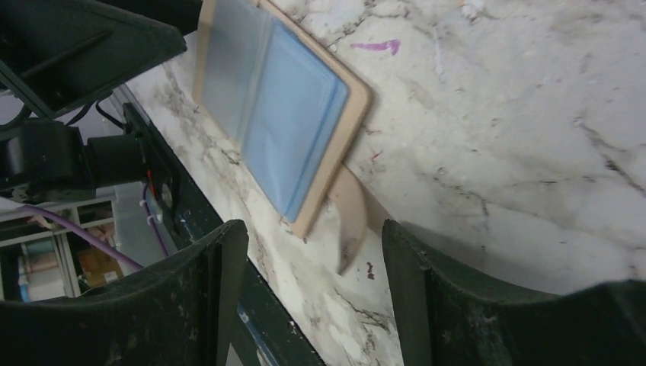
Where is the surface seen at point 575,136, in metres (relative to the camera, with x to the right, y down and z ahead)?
(0.073, -0.014, 0.094)

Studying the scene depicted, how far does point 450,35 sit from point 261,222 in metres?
0.178

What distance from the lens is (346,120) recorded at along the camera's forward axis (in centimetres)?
15.9

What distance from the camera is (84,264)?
7.221 feet

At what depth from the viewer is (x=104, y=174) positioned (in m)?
0.388

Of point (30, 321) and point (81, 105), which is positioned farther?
point (81, 105)

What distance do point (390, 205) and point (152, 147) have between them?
1.155ft

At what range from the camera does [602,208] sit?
93 mm

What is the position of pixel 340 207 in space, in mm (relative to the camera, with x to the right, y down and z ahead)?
(9, 12, 177)

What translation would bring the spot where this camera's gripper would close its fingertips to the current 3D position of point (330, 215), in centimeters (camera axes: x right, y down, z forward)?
(0.9, -0.2, 3.5)

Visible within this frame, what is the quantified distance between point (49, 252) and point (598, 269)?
9.419ft

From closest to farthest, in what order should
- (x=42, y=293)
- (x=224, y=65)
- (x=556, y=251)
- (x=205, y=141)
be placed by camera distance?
(x=556, y=251) → (x=224, y=65) → (x=205, y=141) → (x=42, y=293)

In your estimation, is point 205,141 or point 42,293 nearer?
point 205,141

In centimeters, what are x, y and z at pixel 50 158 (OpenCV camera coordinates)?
(-28.5, -2.7, 33.9)

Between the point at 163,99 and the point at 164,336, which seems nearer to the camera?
the point at 164,336

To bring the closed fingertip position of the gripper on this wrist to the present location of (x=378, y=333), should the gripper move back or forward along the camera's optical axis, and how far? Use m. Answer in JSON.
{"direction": "forward", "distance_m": 0.026}

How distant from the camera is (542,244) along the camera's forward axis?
10.7 cm

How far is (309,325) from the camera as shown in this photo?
0.736 feet

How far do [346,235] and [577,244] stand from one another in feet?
0.338

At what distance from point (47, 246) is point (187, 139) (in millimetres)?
2586

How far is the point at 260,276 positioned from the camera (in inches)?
10.72

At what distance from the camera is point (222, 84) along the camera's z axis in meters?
0.246

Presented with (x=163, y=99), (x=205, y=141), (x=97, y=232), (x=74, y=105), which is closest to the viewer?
(x=74, y=105)

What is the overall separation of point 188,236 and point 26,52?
245mm

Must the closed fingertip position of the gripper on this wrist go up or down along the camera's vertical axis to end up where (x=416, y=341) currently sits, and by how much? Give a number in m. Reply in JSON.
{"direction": "down", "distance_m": 0.026}

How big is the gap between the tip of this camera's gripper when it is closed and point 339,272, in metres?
0.052

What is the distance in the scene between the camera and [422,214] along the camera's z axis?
13.9 cm
